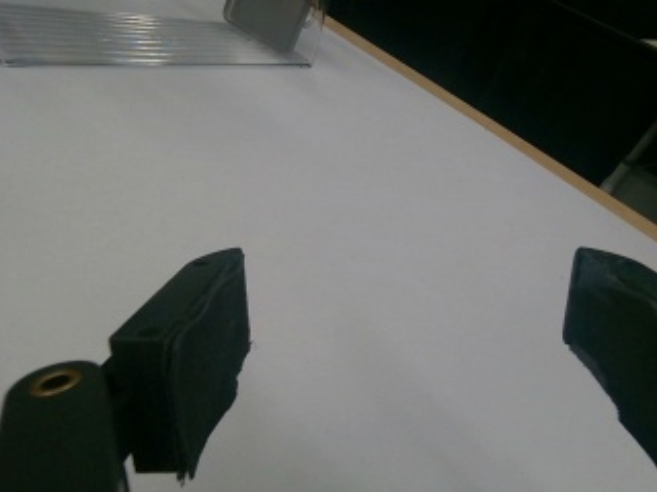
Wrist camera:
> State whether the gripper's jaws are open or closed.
Open
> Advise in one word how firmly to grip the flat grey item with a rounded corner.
Gently
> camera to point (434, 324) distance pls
21.8 cm
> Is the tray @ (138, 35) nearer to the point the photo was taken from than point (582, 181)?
yes
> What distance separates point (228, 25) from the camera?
44.6 cm
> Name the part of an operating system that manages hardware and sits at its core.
The kernel
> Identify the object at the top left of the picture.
A clear ridged plastic tray
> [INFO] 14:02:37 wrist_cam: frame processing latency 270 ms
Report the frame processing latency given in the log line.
270 ms
